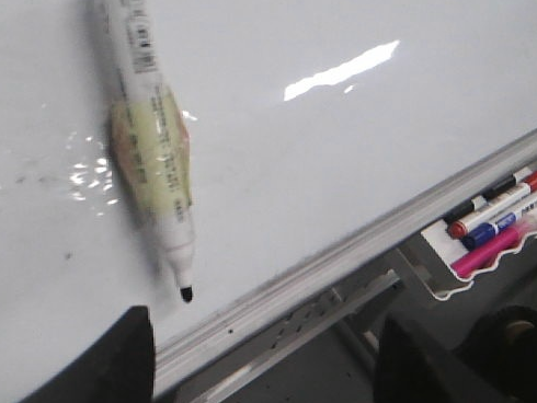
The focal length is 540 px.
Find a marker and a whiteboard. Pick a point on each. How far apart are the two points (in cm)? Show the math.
Marker: pixel (153, 162), depth ≈ 20.0 cm
Whiteboard: pixel (341, 82), depth ≈ 27.3 cm
Difference across the image ≈ 9.1 cm
Depth difference = 27.3 - 20.0 = 7.3 cm
Straight-line distance = √(difference across the image² + depth difference²) = √(9.1² + 7.3²) = 11.7 cm
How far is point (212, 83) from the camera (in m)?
0.23
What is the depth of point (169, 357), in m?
0.23
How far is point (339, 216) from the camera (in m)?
0.28
